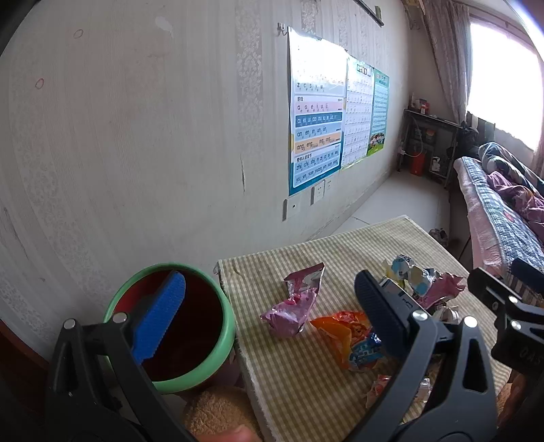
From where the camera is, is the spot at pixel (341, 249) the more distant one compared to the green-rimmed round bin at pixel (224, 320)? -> Yes.
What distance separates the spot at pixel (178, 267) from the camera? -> 35.2cm.
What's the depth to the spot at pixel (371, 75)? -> Roughly 90.8cm from the viewpoint.
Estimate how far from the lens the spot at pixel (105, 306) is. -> Its depth is about 37.0cm.
